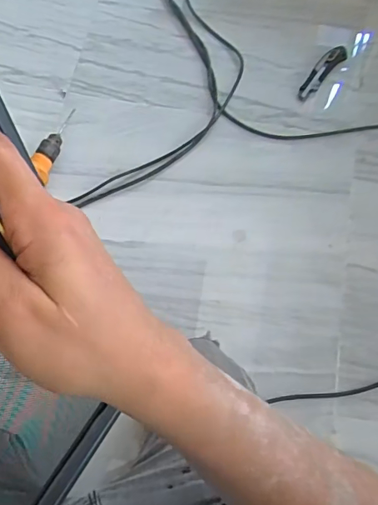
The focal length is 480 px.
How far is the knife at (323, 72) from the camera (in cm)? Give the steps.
Edge pixels: (344, 46), (297, 97)
Actual span parallel to the image plane ~ 14.7 cm
Apparent span = sqrt((344 - 297)**2 + (97 - 46)**2) = 69 px
Distance = focal length * actual span / apparent span = 480 * 14.7 / 69 = 102.3 cm
